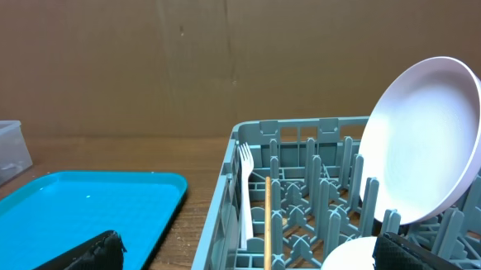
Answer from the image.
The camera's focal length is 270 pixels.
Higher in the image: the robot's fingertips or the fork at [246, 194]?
the fork at [246, 194]
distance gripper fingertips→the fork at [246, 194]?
0.263 m
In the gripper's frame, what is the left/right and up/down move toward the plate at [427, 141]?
right: 0.195 m, down: 0.044 m
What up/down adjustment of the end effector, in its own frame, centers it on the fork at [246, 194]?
down: 0.133 m
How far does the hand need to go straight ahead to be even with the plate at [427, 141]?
0.198 m
